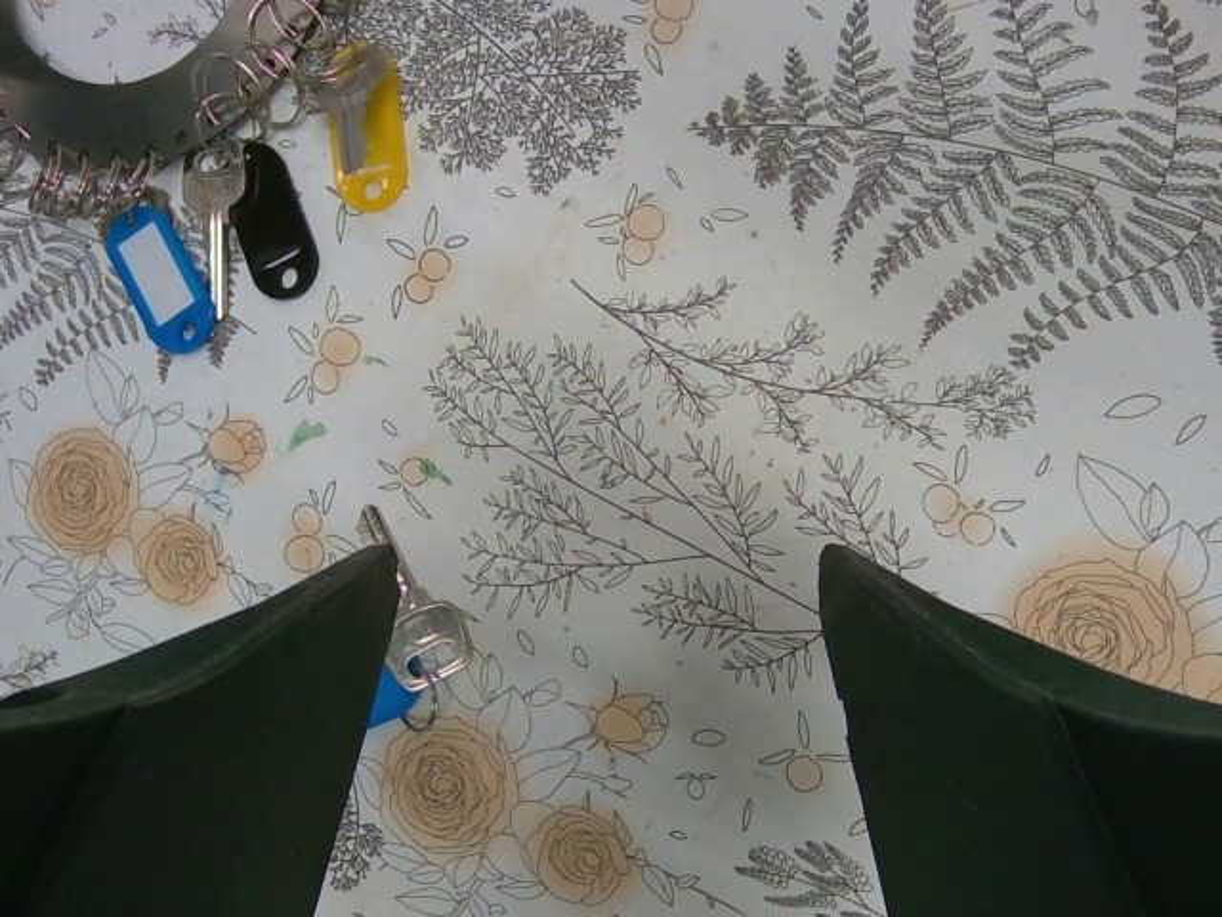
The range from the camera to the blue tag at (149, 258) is 226 mm.
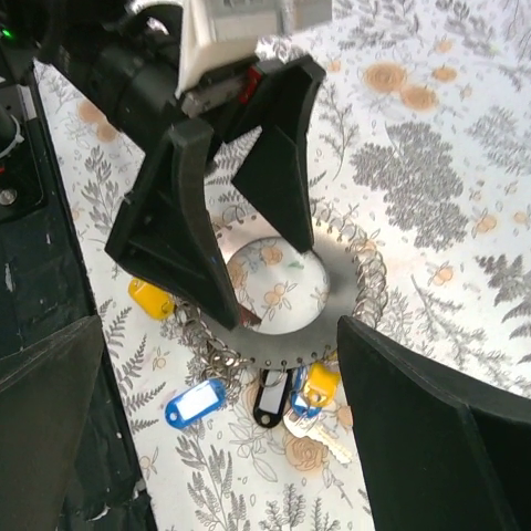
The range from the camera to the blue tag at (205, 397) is 324 mm.
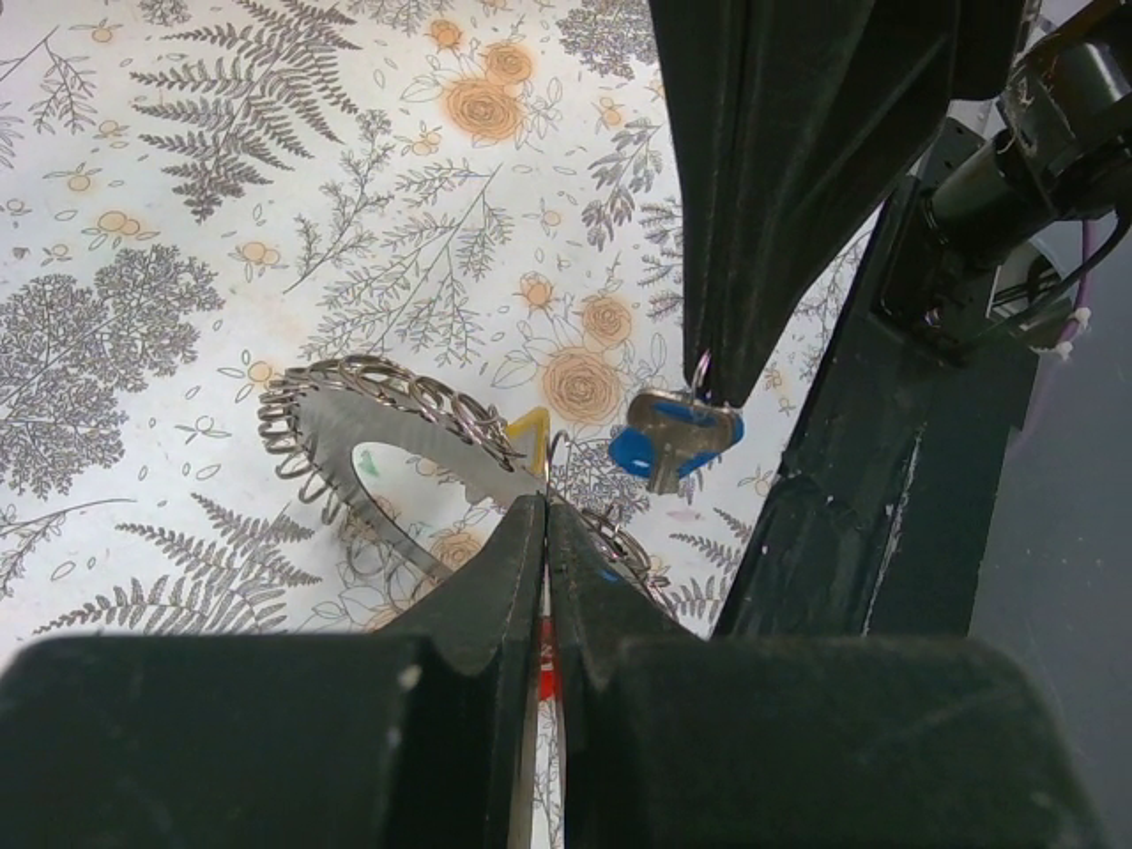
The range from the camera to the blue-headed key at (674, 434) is 156 mm.
